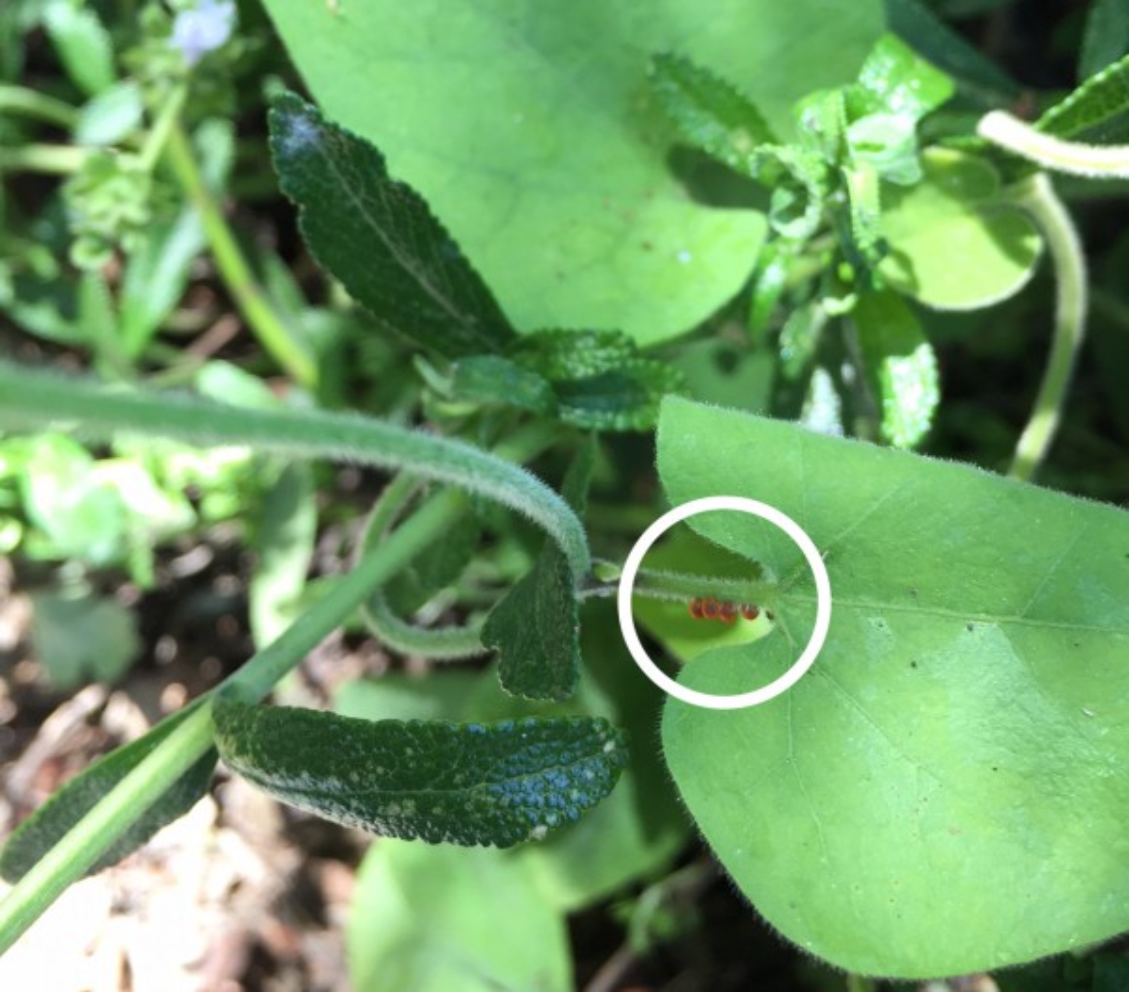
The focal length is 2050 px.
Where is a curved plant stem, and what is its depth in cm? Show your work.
Position in the image: (1065, 320)
Edge pixels: (1032, 475), (1047, 177)
Apparent size = √((1047 - 1032)² + (475 - 177)²) = 298 px
Real size ≈ 2.5 cm
Depth = focal length · real size / apparent size = 2050 · 2.5 / 298 = 17.2 cm
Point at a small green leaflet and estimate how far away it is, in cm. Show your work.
Position in the image: (428, 772)
Edge pixels: (221, 753), (612, 784)
Apparent size = √((612 - 221)² + (784 - 753)²) = 392 px
Real size ≈ 2.7 cm
Depth = focal length · real size / apparent size = 2050 · 2.7 / 392 = 14.1 cm
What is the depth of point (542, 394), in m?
0.17
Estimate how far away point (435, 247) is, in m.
0.16
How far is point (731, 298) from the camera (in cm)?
17.7
